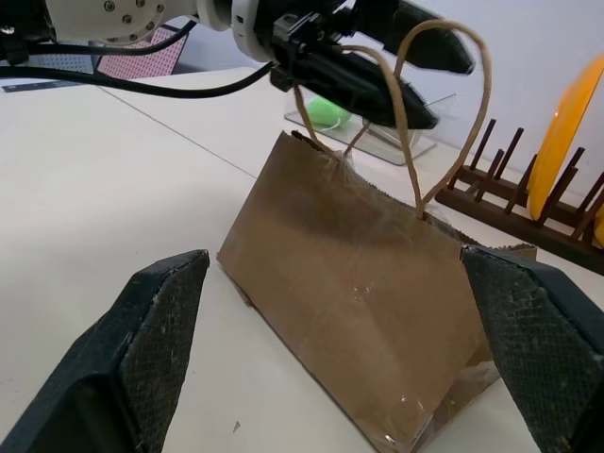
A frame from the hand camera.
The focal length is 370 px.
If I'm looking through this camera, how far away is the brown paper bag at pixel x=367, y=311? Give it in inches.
8.5 inches.
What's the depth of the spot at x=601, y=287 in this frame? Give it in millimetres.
386 millimetres.
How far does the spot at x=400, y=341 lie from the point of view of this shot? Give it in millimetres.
201 millimetres.
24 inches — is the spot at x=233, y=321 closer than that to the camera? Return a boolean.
True
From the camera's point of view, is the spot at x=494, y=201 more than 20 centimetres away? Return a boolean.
True
